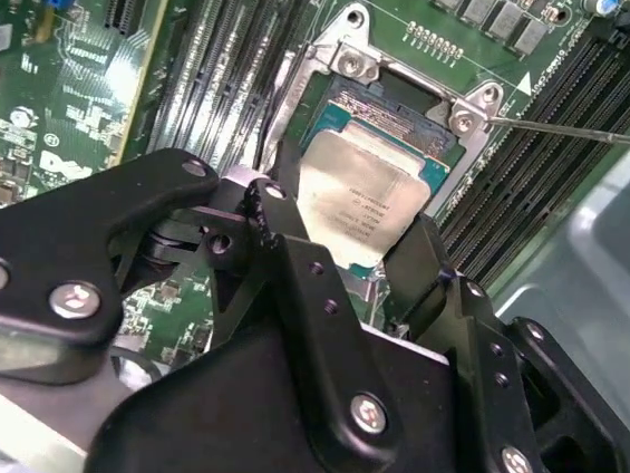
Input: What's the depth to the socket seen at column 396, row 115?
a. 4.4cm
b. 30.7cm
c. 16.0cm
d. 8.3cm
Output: c
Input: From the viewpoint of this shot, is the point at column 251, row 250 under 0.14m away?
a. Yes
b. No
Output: a
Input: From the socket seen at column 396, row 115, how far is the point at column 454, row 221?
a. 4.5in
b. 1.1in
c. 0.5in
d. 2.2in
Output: d
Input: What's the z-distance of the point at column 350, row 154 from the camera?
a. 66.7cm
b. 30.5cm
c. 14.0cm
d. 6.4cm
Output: c
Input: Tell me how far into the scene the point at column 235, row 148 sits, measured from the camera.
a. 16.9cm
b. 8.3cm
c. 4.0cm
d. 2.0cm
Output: a
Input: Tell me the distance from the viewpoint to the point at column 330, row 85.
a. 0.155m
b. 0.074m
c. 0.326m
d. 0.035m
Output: a
